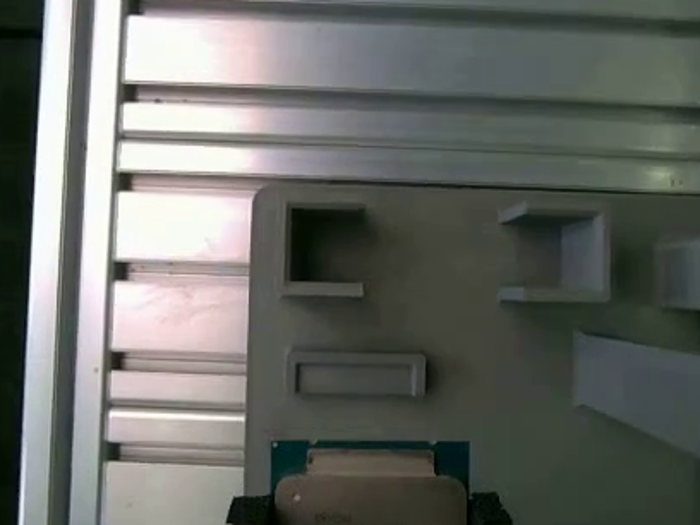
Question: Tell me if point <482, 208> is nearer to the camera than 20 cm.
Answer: No.

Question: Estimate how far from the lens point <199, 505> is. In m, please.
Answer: Around 0.297 m.

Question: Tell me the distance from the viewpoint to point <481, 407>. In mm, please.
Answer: Around 296 mm.

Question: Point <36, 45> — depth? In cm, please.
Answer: Around 114.1 cm.

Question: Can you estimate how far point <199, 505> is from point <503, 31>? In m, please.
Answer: Around 0.251 m.

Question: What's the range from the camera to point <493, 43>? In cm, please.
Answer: Around 30.8 cm.

